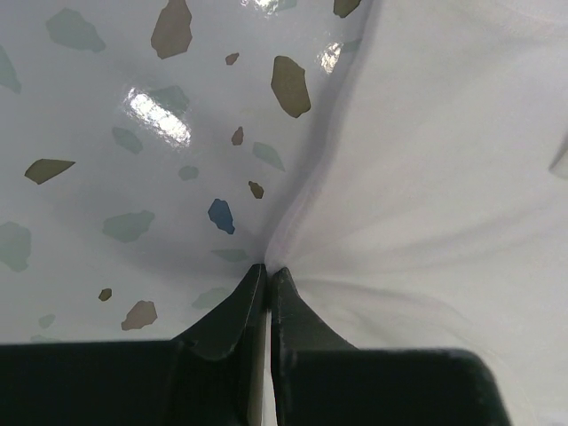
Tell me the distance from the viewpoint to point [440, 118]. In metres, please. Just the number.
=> 0.130
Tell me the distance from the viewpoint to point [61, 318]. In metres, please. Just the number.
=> 0.153
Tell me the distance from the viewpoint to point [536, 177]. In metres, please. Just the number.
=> 0.143
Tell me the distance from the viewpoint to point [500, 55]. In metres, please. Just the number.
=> 0.123
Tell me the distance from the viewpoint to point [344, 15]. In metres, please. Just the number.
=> 0.114
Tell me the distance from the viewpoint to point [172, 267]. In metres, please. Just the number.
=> 0.147
